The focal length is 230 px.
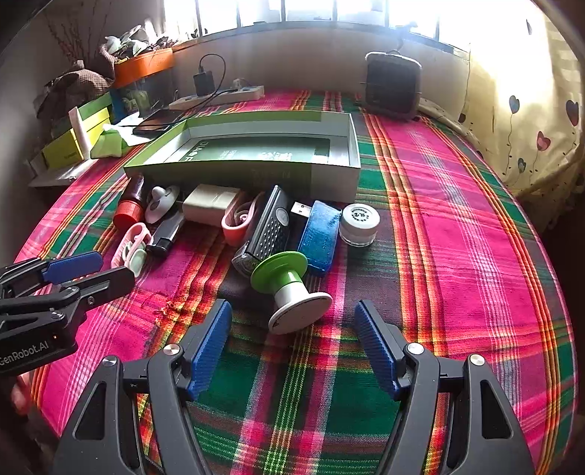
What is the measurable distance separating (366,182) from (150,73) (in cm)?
70.5

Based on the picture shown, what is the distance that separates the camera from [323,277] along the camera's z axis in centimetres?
13.9

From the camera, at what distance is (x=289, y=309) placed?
0.315 feet

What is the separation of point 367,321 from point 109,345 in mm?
162

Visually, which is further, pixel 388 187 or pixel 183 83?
pixel 183 83

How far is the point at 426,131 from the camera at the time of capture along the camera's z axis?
1.118 ft

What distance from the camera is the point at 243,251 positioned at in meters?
0.123

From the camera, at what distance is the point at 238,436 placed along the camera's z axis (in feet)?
0.253

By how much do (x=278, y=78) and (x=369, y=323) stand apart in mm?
671

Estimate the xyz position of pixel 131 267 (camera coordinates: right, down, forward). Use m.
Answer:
(-0.115, 0.021, 0.134)

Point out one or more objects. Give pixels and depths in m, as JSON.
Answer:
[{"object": "USB plug", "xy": [301, 209], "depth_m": 0.160}, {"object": "small white jar", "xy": [359, 225], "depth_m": 0.146}, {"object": "spool", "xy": [292, 289], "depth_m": 0.108}, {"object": "blue case", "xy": [320, 235], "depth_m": 0.146}]

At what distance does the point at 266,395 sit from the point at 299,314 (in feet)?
0.151

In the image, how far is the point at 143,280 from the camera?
141mm

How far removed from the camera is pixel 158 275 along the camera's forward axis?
14.5 centimetres

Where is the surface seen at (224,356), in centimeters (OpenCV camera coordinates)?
(-3.7, 6.4, 10.8)

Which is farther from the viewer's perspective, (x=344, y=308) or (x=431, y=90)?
(x=431, y=90)

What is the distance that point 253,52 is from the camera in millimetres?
494

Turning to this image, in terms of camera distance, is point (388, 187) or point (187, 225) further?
point (388, 187)
